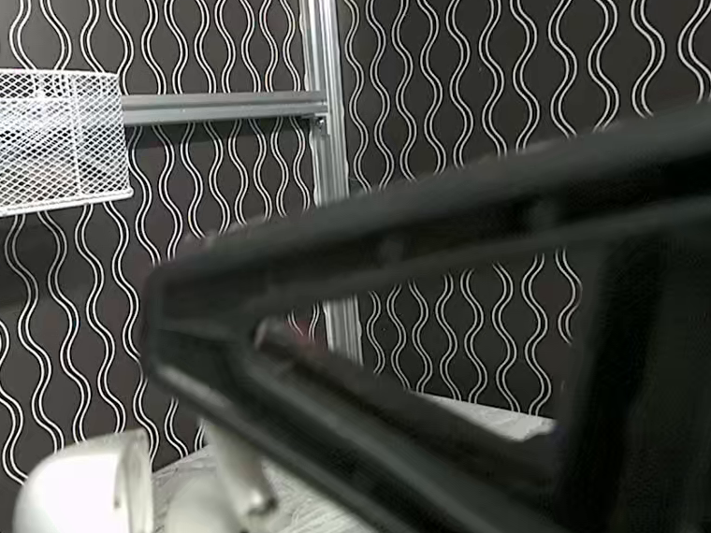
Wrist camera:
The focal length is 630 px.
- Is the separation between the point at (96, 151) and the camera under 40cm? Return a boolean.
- False
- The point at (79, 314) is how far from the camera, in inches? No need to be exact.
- ~26in.
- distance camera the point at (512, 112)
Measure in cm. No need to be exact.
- ~82cm.
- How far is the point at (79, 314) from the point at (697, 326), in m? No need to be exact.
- ~0.68m.
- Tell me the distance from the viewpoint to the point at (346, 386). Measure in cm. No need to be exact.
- ~9cm.
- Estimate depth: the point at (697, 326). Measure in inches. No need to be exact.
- ~3in.
